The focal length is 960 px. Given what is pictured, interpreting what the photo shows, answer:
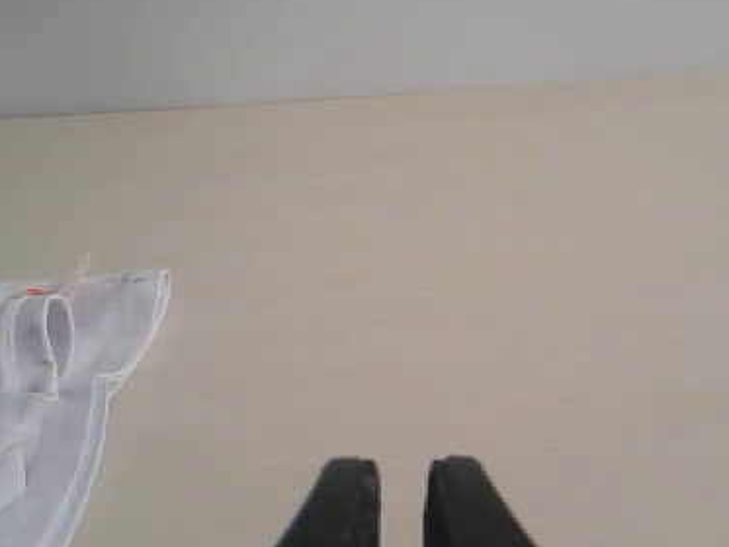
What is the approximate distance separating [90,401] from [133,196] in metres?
0.19

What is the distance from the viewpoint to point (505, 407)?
1.315 ft

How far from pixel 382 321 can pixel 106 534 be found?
0.16m

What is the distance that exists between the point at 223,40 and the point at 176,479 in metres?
0.36

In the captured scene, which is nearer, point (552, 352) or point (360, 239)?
point (552, 352)

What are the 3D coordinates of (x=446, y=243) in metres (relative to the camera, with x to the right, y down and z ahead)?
(0.044, -0.016, 0.508)

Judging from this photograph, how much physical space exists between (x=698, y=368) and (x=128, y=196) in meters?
0.34

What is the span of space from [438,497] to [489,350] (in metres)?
0.33

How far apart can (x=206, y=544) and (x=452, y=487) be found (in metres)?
0.27

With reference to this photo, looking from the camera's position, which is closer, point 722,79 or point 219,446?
point 219,446

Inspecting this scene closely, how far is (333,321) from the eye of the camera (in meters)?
0.46

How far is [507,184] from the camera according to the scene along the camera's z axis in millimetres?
556

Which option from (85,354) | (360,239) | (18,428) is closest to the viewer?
(18,428)

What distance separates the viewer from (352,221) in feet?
1.75

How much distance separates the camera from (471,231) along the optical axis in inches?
20.35

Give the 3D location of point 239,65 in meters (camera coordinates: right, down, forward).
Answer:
(-0.086, -0.144, 0.667)

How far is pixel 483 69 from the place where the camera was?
0.66 m

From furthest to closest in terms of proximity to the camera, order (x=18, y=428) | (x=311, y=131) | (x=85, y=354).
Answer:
(x=311, y=131) > (x=85, y=354) > (x=18, y=428)

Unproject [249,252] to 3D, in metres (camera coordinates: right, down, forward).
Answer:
(-0.061, -0.011, 0.517)

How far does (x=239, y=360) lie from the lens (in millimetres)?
442

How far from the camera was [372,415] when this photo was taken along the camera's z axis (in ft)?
1.32

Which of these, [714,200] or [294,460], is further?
[714,200]

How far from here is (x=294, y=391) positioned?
1.377 feet
